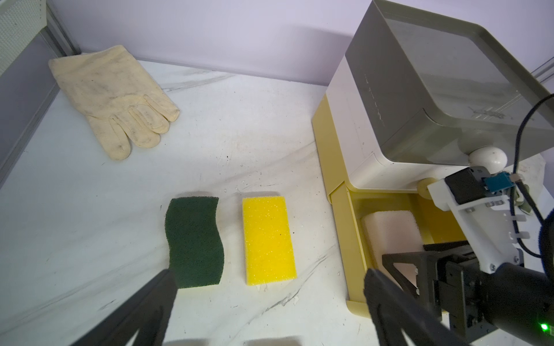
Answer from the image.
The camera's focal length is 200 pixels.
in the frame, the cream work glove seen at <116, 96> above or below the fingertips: above
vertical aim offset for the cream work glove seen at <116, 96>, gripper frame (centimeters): up by 4.0
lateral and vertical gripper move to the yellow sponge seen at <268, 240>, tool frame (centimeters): left by 0.5 / down by 12.5
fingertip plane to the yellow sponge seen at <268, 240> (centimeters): 14.7
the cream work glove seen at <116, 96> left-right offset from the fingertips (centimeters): left by 28.2
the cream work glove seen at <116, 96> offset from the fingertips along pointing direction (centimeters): 31.0
